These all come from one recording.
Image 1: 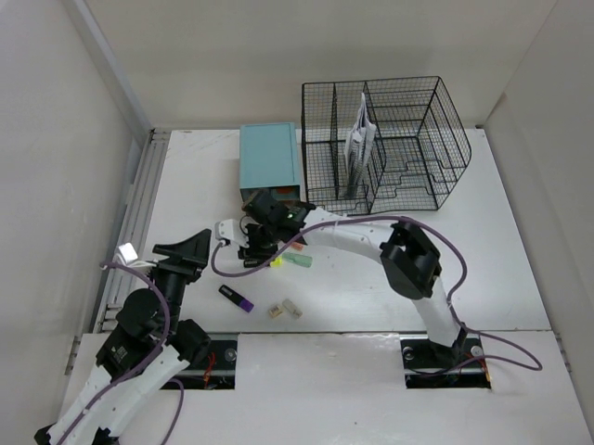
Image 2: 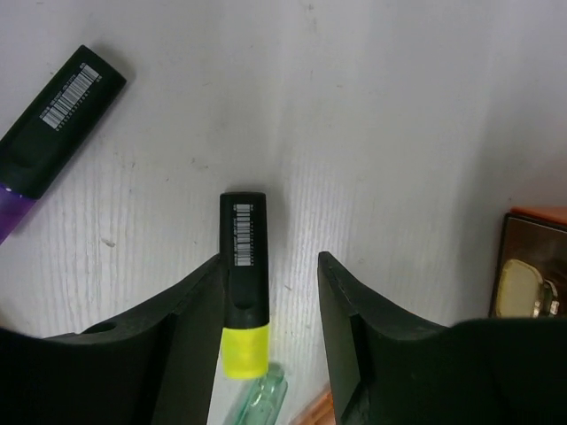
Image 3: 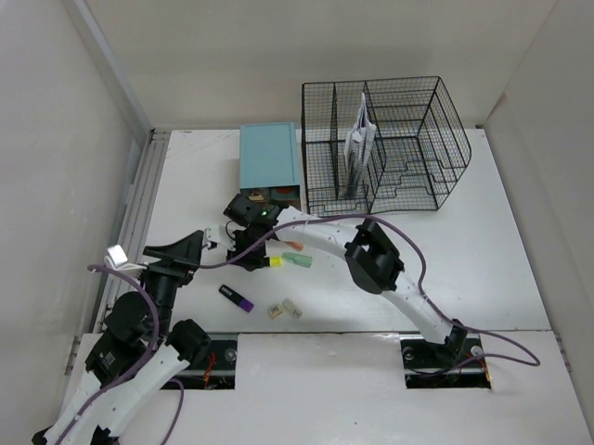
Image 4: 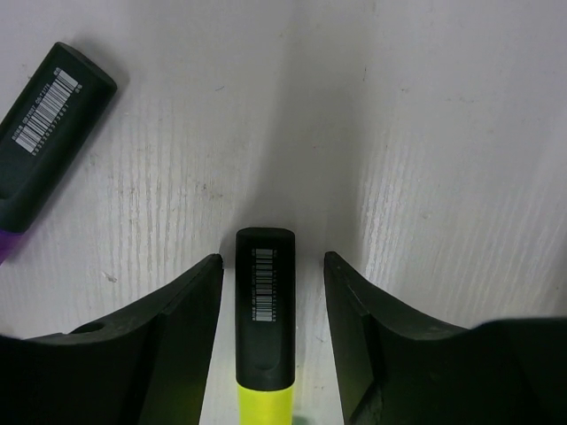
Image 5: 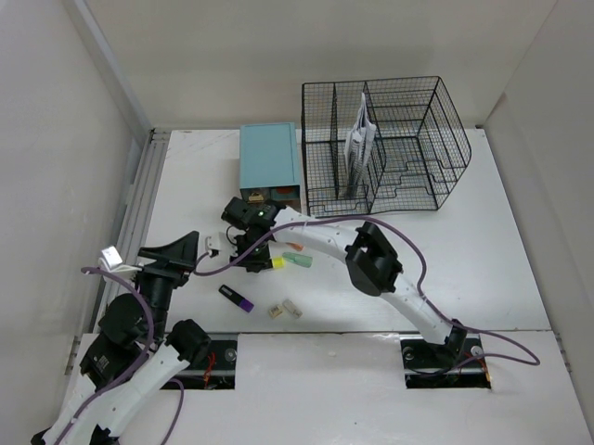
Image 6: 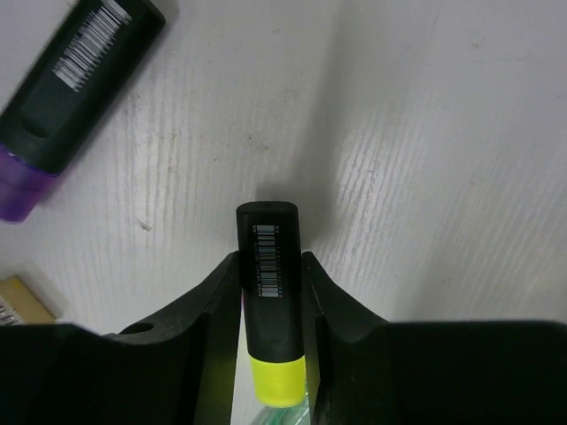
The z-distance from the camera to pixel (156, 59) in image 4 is 127mm.
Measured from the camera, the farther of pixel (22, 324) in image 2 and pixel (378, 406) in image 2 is pixel (22, 324) in image 2.
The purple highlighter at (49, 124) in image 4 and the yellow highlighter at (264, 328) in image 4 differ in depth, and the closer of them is the purple highlighter.
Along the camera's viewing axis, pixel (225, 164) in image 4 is 138mm out.
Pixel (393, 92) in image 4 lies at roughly 127mm from the camera.
